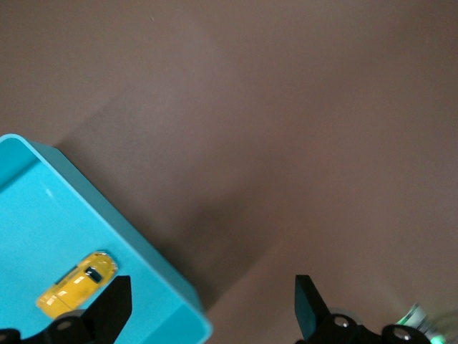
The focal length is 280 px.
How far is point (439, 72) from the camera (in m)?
0.506
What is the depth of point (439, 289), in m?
0.549
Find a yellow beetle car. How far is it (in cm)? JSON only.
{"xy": [97, 268], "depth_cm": 37.8}
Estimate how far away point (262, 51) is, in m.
0.428
